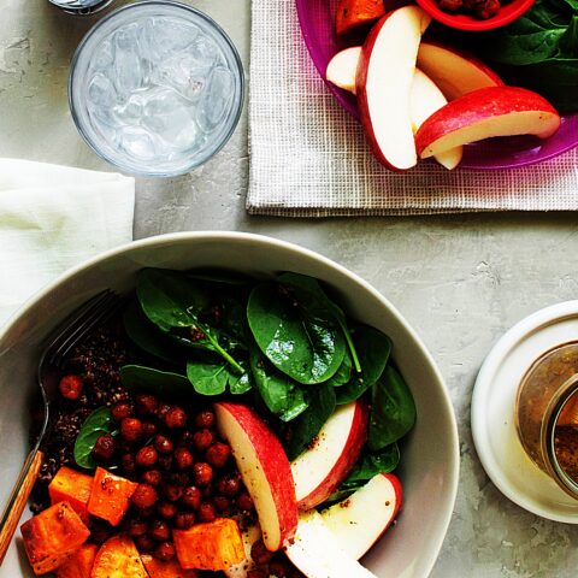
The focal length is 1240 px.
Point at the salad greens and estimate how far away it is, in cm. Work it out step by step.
Position in the image: (263, 358)
Endpoints: (125, 317), (412, 401)
Size in the image = √((412 − 125)² + (401 − 317)²) = 299 px
Real size ≈ 13.4 cm
Distance = focal length × real size ÷ size in the image = 1240 × 13.4 ÷ 299 = 55.6 cm
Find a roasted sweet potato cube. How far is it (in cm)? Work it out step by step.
Position in the image: (210, 546)
Endpoints: (176, 548), (242, 542)
Size in the image = √((242 − 176)² + (548 − 542)²) = 66 px
Real size ≈ 2.9 cm
Distance = focal length × real size ÷ size in the image = 1240 × 2.9 ÷ 66 = 54.5 cm
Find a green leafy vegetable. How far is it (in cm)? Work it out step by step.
Position in the image: (295, 332)
Endpoints: (254, 288), (332, 373)
Size in the image = √((332 − 254)² + (373 − 288)²) = 115 px
Real size ≈ 5.2 cm
Distance = focal length × real size ÷ size in the image = 1240 × 5.2 ÷ 115 = 56.1 cm
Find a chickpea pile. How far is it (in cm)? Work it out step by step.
Position in the image: (171, 471)
Endpoints: (131, 400), (200, 522)
Size in the image = √((200 − 131)² + (522 − 400)²) = 140 px
Real size ≈ 6.2 cm
Distance = focal length × real size ÷ size in the image = 1240 × 6.2 ÷ 140 = 54.9 cm
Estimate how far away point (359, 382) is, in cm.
55.9
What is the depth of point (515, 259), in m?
0.620
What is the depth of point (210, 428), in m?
0.548
